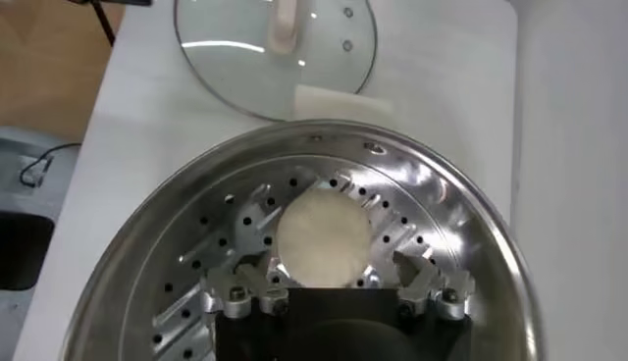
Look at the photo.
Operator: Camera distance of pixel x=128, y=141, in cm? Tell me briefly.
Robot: Estimated at 38.2 centimetres.
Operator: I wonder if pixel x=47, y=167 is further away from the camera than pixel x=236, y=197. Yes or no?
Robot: yes
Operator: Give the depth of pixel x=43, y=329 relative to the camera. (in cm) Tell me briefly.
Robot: Approximately 33.6 centimetres.
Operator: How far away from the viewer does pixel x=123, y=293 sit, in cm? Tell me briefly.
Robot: It's roughly 20.4 centimetres from the lens.
